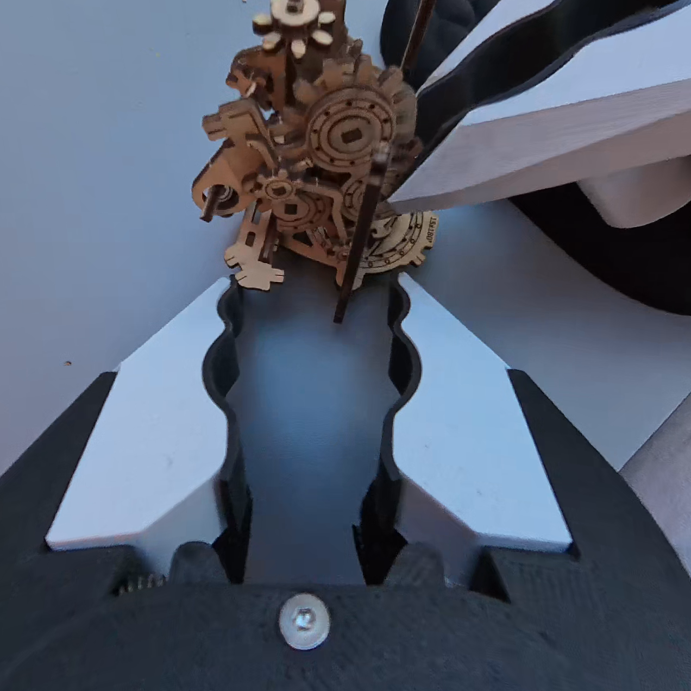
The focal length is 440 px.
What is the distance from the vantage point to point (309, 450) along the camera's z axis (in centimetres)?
14.3

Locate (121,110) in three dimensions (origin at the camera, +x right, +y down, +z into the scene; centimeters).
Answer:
(-9.1, -9.6, 16.5)

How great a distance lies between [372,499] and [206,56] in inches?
7.31

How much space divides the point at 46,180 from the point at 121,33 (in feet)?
0.248

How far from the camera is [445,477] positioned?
73 mm

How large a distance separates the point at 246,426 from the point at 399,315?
62mm

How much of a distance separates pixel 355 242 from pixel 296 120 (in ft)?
0.109

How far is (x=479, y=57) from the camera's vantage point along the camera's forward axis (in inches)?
3.99

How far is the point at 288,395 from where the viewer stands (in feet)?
0.479

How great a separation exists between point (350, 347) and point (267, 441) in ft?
0.135

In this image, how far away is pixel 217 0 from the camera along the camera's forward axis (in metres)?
0.181

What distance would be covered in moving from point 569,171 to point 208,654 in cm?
10.2

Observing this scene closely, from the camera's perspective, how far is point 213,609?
53 mm

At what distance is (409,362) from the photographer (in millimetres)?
99

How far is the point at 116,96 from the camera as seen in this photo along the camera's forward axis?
16.6 cm

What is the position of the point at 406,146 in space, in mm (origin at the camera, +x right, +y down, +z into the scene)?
(14, -49, 105)

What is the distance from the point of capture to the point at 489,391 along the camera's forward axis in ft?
0.295

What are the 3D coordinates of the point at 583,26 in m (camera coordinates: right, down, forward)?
(0.055, -0.075, 0.101)
